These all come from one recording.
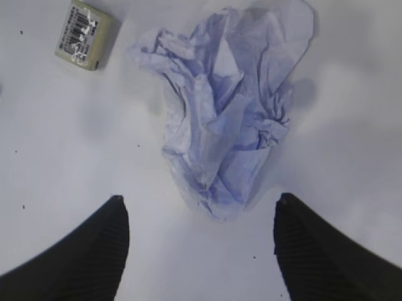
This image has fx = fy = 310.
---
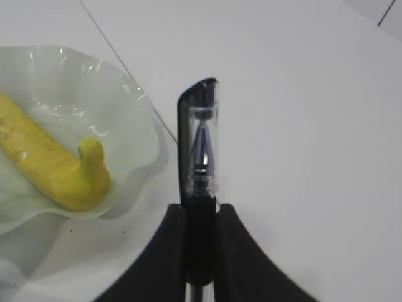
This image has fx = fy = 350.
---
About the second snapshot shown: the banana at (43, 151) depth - 30.9 cm
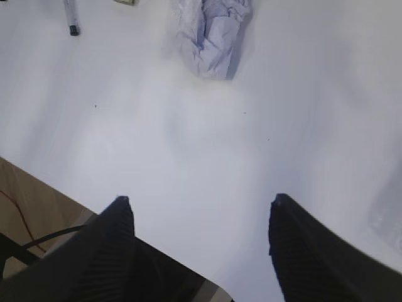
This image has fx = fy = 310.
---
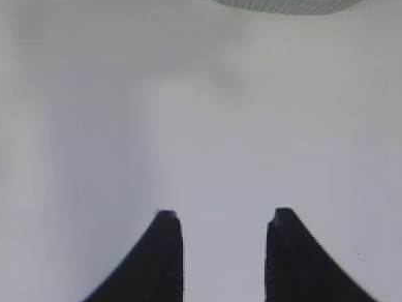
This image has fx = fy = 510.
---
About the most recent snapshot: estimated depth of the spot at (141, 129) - 40.2 cm
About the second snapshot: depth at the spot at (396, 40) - 73.7 cm
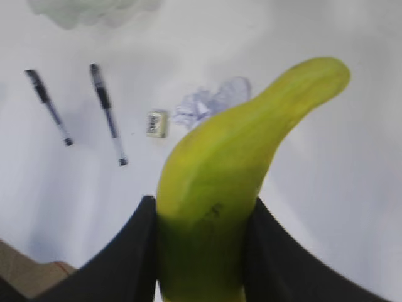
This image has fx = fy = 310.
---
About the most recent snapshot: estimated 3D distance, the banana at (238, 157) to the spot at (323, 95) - 3.4 cm
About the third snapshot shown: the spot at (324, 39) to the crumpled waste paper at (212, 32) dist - 9.8 cm
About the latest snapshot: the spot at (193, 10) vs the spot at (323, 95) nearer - the spot at (323, 95)
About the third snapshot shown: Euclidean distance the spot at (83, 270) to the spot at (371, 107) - 26.5 cm
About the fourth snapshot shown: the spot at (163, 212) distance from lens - 39.8 cm
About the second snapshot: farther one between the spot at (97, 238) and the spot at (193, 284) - the spot at (97, 238)
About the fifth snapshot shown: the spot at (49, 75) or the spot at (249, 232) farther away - the spot at (49, 75)
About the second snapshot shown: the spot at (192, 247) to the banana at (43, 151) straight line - 23.9 cm
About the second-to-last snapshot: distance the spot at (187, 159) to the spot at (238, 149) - 4.1 cm
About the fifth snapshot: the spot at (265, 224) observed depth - 9.2 cm
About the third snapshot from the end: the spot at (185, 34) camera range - 26.3 cm
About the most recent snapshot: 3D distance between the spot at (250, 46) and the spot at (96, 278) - 32.1 cm
